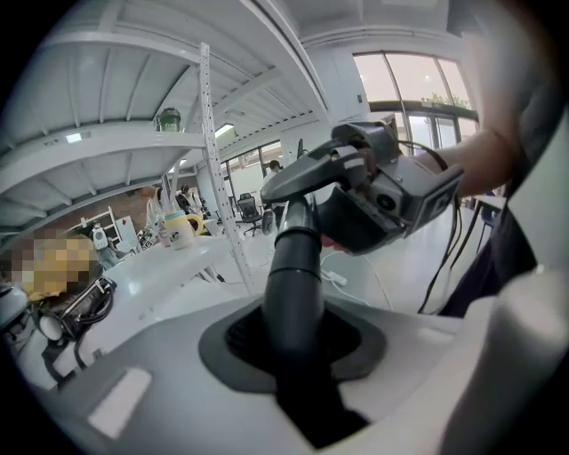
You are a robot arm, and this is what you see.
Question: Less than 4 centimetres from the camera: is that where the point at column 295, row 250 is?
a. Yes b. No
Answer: b.

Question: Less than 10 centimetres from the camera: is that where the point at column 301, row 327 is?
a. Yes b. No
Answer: a.

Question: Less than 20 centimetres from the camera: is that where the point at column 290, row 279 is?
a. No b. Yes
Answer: b.

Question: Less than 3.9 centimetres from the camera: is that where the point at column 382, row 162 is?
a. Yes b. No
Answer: b.

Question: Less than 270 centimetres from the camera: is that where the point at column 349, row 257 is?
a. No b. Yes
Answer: b.

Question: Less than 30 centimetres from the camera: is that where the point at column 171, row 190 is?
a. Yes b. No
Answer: b.

